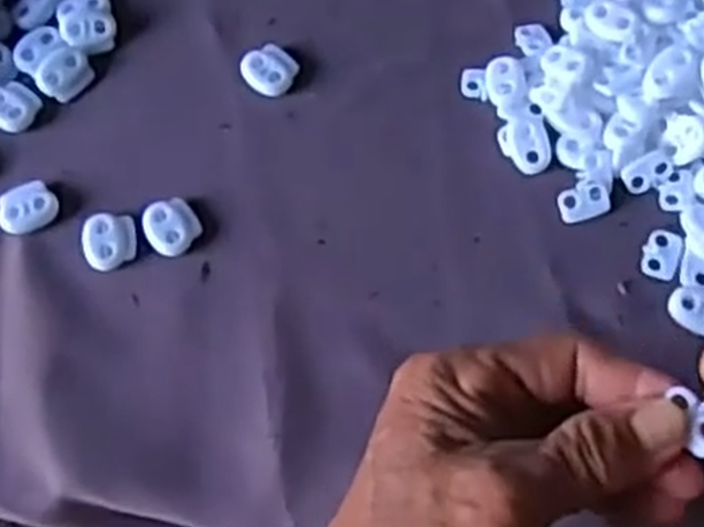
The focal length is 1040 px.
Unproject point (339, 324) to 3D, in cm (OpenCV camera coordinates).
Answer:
(-0.4, 2.2, 38.1)

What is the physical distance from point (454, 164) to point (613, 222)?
0.209 ft

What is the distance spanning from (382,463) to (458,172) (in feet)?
0.50

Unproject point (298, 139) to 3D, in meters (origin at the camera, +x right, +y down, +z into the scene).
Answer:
(-0.021, -0.049, 0.407)

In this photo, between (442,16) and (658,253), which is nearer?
(658,253)

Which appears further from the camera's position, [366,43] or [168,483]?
[366,43]

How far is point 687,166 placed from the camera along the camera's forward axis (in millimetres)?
390

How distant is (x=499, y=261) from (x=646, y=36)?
102mm

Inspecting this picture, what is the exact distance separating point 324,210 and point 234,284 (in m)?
0.04

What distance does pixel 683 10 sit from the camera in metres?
0.39

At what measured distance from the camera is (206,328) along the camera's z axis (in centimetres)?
38.6

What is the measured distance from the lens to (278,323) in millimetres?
383

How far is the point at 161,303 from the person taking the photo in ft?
1.28

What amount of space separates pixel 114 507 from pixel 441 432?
0.470 feet

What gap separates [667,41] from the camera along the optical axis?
1.279 ft

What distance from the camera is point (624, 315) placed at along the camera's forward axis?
1.230 feet

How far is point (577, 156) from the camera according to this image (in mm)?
392

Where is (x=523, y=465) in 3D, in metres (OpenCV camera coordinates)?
(0.043, 0.050, 0.266)

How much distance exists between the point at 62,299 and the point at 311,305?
9.2cm

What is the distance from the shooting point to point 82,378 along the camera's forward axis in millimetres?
382
